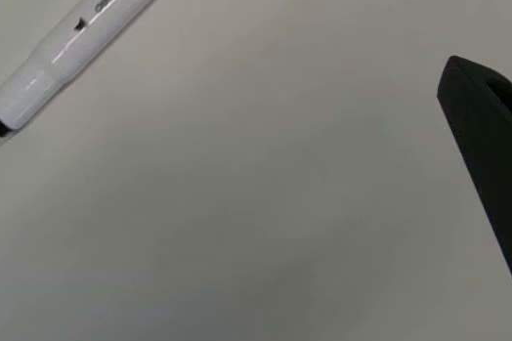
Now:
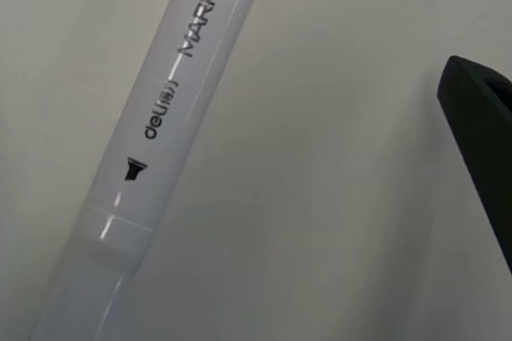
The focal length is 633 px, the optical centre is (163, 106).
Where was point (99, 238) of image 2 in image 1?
[47, 61]
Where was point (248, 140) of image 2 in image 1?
[162, 42]
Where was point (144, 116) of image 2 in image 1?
[99, 1]
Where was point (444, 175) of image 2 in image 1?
[270, 111]
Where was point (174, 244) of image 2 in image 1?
[93, 85]
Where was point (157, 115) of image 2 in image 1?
[107, 4]
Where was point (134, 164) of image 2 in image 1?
[83, 26]
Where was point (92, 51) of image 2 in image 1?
out of view
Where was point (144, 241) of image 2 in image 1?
[73, 74]
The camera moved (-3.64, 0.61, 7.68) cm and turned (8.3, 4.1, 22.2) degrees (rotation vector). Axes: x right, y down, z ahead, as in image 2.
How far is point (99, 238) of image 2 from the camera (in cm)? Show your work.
In image 1: (47, 61)
Lens distortion: small
Without the rotation = (47, 61) rotated by (-8.3, -4.1, -22.2) degrees = (9, 208)
Shift in x = 9 - 99 = -90 px
Pixels from centre = 9 - 163 = -154 px
Depth = (focal length * move right - pixels from centre * move ahead) / shift = (633 * (-3.64) - (-154) * 7.68) / (-90) = (-2304.12 - (-1182.72)) / (-90) = -1121.4 / (-90) = 12.5 cm
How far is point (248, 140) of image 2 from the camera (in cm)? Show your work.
In image 1: (162, 42)
Lens distortion: small
Without the rotation = (162, 42) rotated by (-8.3, -4.1, -22.2) degrees = (111, 145)
Shift in x = 111 - 248 = -137 px
Pixels from centre = 111 - 163 = -52 px
Depth = (focal length * move right - pixels from centre * move ahead) / shift = (633 * (-3.64) - (-52) * 7.68) / (-137) = (-2304.12 - (-399.36)) / (-137) = -1904.76 / (-137) = 13.9 cm
